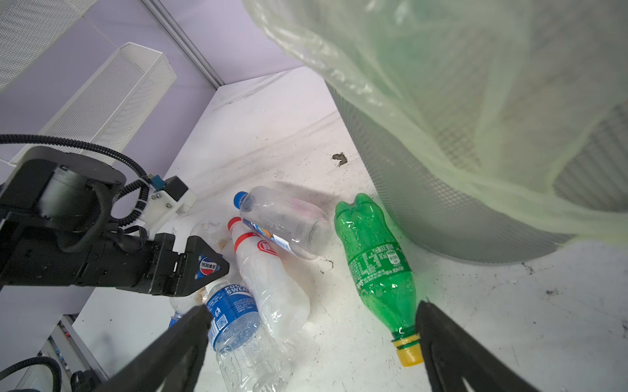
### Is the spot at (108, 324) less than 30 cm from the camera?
No

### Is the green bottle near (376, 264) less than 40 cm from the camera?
Yes

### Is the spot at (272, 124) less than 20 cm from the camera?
No

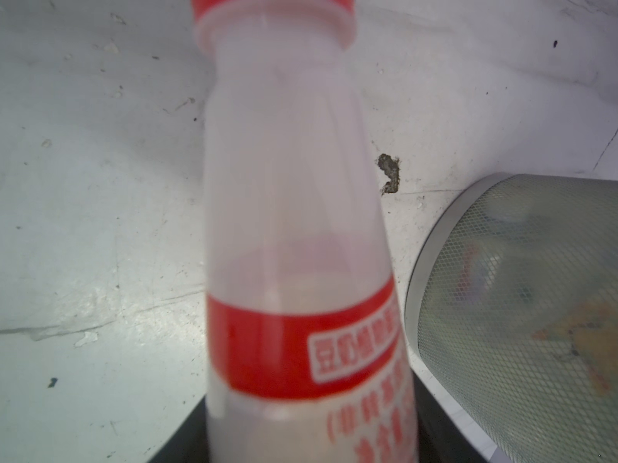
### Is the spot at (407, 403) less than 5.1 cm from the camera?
No

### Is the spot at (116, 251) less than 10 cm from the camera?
No

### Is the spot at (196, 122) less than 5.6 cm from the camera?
No

